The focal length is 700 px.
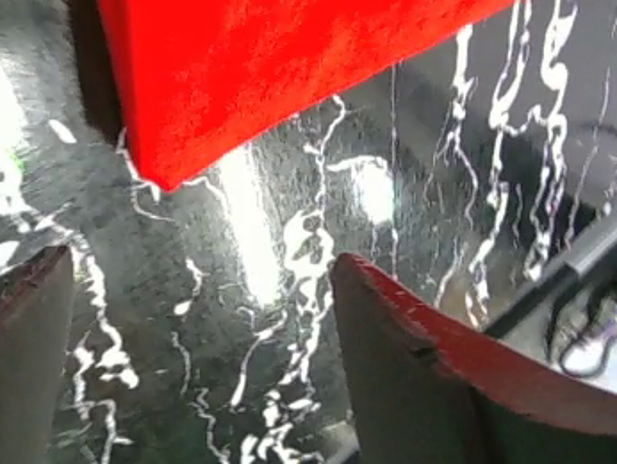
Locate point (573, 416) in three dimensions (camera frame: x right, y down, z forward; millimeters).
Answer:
(24, 17, 68)

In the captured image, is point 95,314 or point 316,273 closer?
point 95,314

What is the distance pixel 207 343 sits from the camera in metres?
0.282

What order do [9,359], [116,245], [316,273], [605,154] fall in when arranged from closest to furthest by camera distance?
1. [9,359]
2. [116,245]
3. [316,273]
4. [605,154]

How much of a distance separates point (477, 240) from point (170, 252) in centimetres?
22.0

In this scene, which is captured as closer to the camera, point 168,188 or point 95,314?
point 168,188

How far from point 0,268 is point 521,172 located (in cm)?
29.8

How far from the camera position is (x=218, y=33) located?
7.29 inches

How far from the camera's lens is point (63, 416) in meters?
0.245

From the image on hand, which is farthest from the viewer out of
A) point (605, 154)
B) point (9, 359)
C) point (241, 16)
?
point (605, 154)

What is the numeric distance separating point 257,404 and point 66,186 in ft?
0.573

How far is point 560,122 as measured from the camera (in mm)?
407

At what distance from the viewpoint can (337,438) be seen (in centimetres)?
41.7

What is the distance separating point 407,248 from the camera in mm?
358

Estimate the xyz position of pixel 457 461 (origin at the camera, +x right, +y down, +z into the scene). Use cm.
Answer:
(1.5, 2.4, 7.8)

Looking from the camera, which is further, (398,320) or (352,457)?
(352,457)

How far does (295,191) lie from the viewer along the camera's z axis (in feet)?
0.889

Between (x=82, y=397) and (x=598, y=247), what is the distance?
444 millimetres

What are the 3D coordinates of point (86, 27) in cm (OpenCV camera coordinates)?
(-5.8, -5.3, 17.3)

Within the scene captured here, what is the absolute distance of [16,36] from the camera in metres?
0.161

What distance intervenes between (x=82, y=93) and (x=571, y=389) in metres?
0.146

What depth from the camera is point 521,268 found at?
0.479 m

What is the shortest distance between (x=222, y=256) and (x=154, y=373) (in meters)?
0.054
